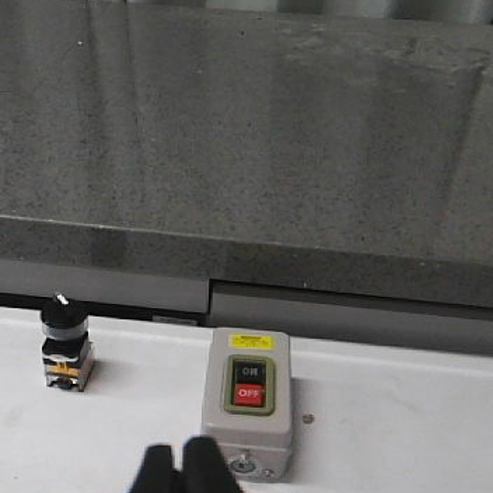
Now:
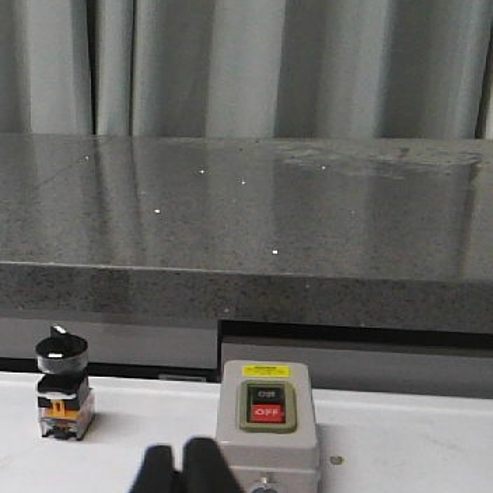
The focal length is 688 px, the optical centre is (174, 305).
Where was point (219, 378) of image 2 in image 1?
[209, 325]
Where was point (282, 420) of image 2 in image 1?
[261, 403]
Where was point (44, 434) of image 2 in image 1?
[49, 384]
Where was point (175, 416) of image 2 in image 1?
[168, 366]
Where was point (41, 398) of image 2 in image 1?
[46, 359]
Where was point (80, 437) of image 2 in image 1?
[82, 388]
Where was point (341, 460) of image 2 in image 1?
[312, 418]
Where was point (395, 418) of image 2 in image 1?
[364, 373]
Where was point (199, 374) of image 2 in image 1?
[190, 317]
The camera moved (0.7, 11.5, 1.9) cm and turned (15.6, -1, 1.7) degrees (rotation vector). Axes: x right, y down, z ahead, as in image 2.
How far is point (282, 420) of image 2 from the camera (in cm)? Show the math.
Same point in image 1: (261, 403)
Lens distortion: small
Corrected for the turn = (261, 403) rotated by (-15.6, 1, -1.7) degrees = (287, 604)
Parallax in y = 604 - 420 = 184 px
Pixels from centre = 604 - 305 = 299 px
Depth = (focal length * move down - pixels from centre * move ahead) / parallax = (688 * 11.5 - 299 * 1.9) / 184 = (7912 - 568.1) / 184 = 7343.9 / 184 = 39.9 cm
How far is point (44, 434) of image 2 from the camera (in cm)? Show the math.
Same point in image 1: (49, 384)
Lens distortion: small
Corrected for the turn = (49, 384) rotated by (-15.6, 1, -1.7) degrees = (58, 588)
Parallax in y = 588 - 434 = 154 px
Pixels from centre = 588 - 305 = 283 px
Depth = (focal length * move down - pixels from centre * move ahead) / parallax = (688 * 11.5 - 283 * 1.9) / 154 = (7912 - 537.7) / 154 = 7374.3 / 154 = 47.9 cm
